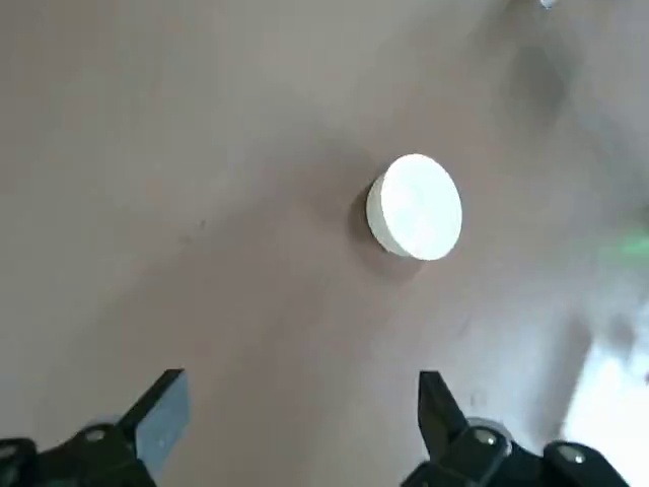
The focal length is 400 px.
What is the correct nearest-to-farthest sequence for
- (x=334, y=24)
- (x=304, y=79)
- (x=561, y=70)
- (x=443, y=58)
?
1. (x=304, y=79)
2. (x=334, y=24)
3. (x=443, y=58)
4. (x=561, y=70)

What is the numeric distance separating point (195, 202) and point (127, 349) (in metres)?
0.136

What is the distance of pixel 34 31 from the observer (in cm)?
31.2

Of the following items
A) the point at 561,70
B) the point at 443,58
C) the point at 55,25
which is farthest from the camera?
the point at 561,70

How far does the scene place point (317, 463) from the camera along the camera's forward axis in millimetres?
379

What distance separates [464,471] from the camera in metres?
0.080

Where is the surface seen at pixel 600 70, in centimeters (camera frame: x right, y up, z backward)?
(52.7, 34.3, -74.9)

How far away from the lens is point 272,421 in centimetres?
36.3

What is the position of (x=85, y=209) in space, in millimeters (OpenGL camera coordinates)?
(-193, 32, -313)

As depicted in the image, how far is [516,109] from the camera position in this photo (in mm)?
605

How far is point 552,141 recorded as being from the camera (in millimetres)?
639

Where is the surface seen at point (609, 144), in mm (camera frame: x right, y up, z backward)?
(531, 196, -729)

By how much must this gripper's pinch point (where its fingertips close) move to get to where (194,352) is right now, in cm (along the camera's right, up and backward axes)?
(-10.6, -3.9, -18.3)

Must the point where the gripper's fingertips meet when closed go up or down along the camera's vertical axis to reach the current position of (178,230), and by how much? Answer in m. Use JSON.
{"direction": "up", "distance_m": 0.067}

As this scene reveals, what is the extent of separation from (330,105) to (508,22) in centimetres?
39.3

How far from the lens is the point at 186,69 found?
0.366 meters

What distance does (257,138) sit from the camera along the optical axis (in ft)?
1.287

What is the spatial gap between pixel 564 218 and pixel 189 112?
0.580 m

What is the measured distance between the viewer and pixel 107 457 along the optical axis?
0.087 meters

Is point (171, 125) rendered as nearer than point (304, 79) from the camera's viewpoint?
Yes

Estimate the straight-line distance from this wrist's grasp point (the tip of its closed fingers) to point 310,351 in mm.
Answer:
240

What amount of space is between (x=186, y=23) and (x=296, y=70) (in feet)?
0.381

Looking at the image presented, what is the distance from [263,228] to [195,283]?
83 millimetres

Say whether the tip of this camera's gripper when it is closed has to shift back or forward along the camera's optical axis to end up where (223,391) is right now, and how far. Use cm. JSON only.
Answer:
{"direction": "forward", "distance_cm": 19.0}

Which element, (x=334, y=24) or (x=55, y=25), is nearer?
(x=55, y=25)

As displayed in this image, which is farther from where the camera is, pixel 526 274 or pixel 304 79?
pixel 526 274

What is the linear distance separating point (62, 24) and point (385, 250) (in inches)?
14.37
